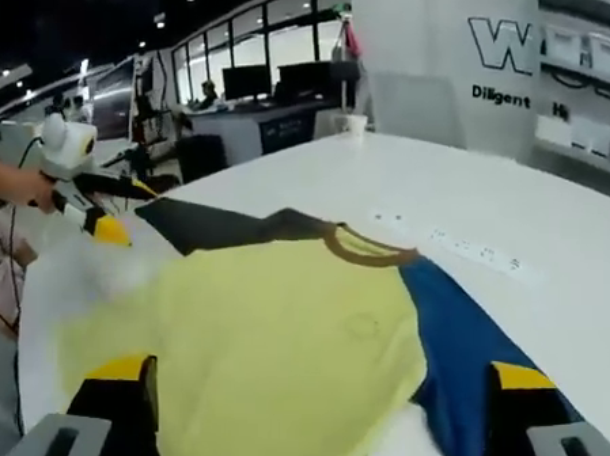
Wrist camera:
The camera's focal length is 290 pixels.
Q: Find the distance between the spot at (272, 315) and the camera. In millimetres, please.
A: 286
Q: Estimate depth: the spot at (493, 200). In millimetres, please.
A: 489
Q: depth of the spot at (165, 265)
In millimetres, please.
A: 374
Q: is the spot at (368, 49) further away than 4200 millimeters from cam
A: No.
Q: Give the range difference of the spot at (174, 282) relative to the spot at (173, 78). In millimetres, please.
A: -5131
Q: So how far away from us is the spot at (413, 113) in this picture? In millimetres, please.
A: 1096
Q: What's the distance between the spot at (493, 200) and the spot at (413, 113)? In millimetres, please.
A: 750
